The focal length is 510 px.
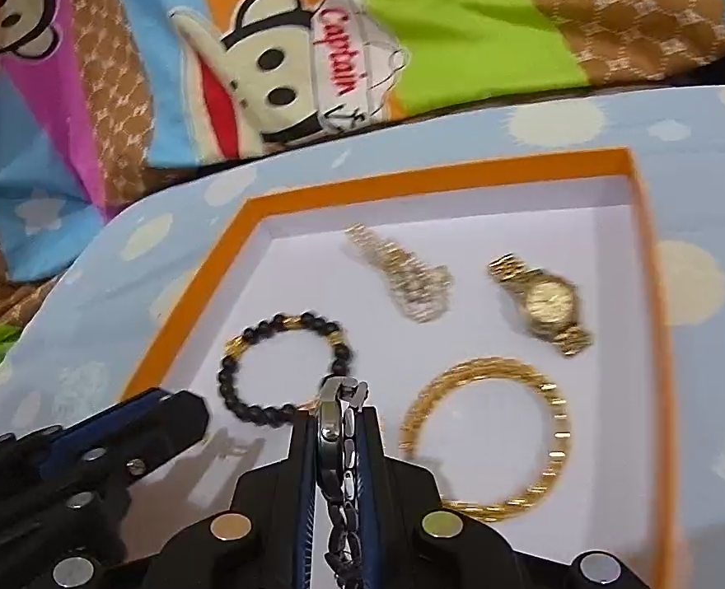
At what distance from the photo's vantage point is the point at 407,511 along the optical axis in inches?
3.35

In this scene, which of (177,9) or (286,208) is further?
(177,9)

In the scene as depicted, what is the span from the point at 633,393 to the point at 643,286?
0.049 metres

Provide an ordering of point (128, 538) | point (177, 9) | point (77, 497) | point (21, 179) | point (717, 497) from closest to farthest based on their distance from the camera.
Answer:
point (77, 497) < point (717, 497) < point (128, 538) < point (177, 9) < point (21, 179)

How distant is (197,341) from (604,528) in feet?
0.648

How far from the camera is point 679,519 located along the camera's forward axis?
11.9 centimetres

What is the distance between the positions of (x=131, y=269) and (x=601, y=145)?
32.4 centimetres

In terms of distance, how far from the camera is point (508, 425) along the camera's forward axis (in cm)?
16.5

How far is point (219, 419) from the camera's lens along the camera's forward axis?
0.215m

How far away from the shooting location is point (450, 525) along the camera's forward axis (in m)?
0.078

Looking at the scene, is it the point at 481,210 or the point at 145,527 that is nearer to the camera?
the point at 145,527

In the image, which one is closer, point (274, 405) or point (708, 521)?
point (708, 521)

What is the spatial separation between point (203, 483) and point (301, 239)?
148mm

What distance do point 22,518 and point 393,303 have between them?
0.170 metres

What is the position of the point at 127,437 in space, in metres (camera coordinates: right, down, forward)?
(-0.070, 0.043, 0.138)

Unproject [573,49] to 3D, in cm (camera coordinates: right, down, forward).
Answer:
(16.9, -19.3, 34.8)

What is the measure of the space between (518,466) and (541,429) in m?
0.015

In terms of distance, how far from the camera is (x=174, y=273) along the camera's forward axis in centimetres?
32.0

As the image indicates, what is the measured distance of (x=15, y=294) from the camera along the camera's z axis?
53.5 cm

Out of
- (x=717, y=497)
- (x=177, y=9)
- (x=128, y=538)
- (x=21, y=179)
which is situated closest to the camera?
(x=717, y=497)

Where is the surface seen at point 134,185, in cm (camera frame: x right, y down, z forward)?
(-24.8, -12.0, 51.3)

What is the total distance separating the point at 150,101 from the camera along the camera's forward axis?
482 millimetres

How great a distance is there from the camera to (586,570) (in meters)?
0.066
